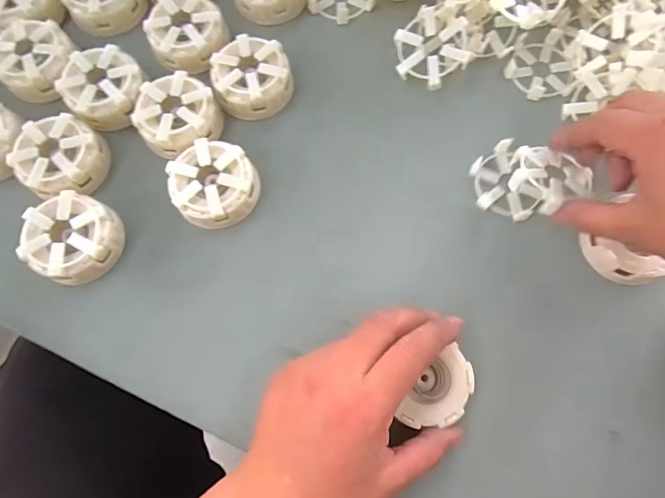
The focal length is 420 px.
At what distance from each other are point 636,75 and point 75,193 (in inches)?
16.27

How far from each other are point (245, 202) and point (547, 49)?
0.912 ft

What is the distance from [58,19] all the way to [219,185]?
0.691ft

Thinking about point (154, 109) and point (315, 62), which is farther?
point (315, 62)

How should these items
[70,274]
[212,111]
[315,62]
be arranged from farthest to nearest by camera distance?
[315,62], [212,111], [70,274]

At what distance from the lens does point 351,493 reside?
0.219 m

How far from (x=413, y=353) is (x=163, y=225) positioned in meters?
0.209

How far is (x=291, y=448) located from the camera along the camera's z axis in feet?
0.734

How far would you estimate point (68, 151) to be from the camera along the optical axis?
30.4 cm

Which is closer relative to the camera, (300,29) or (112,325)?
(112,325)

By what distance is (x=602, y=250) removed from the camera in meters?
0.293

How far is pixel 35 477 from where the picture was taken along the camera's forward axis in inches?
12.09

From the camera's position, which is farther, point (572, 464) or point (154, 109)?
point (154, 109)

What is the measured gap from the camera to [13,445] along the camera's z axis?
30.4cm

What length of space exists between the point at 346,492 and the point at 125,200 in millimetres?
257

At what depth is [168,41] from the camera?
1.062ft

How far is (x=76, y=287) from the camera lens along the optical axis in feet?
1.000

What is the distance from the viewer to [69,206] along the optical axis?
0.293m

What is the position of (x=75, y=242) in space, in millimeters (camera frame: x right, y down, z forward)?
(-177, -5, 287)

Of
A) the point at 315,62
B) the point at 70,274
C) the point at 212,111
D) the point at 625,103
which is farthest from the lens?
the point at 315,62

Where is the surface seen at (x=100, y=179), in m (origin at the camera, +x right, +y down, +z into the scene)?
(-0.178, -0.054, 0.320)

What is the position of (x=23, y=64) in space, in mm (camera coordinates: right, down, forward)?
(-233, -139, 314)
